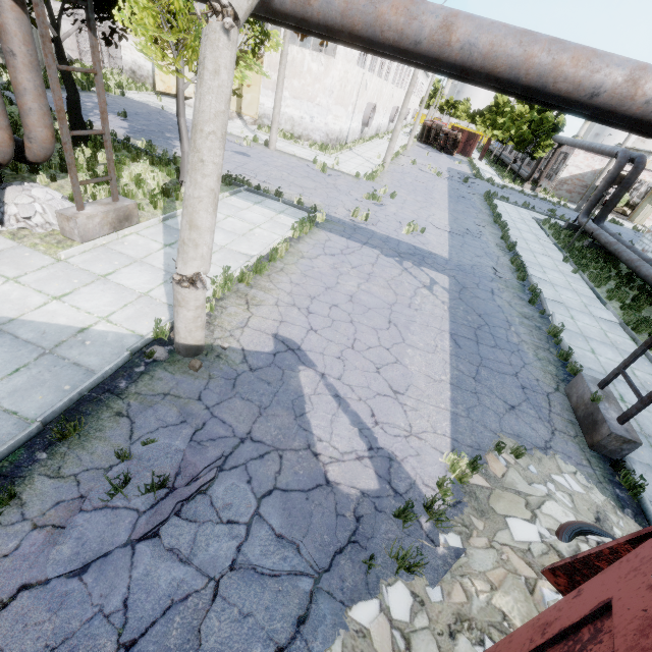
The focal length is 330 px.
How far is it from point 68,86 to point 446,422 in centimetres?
1593

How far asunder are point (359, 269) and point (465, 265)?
5.13 meters

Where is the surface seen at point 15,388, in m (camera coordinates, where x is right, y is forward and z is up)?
(-4.29, 4.51, -0.87)

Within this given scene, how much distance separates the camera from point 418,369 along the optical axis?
701cm

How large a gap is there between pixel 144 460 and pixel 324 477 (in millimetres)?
2385

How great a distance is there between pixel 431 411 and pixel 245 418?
342 cm

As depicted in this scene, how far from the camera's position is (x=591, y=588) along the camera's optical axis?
1979 mm

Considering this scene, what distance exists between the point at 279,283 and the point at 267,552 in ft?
19.4

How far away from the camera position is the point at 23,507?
3.52 m

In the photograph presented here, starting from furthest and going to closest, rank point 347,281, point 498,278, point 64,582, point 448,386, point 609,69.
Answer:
point 498,278 > point 347,281 > point 448,386 > point 609,69 > point 64,582

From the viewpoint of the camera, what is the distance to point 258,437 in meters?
4.84

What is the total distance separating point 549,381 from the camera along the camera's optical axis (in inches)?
310

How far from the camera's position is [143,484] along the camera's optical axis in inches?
156

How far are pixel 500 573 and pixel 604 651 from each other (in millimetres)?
2696

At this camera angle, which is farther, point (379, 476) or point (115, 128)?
point (115, 128)

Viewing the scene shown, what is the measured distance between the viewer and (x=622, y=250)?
16578 mm

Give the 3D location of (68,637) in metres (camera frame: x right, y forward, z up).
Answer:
(-2.28, 2.89, -2.76)

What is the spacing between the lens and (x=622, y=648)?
1413 mm

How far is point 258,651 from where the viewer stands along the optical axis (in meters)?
3.07

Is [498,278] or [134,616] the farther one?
[498,278]

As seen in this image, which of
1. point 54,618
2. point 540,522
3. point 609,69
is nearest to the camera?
point 54,618

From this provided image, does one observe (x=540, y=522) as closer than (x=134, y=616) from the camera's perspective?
No

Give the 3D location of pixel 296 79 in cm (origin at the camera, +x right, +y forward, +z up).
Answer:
(-208, 2339, 1765)
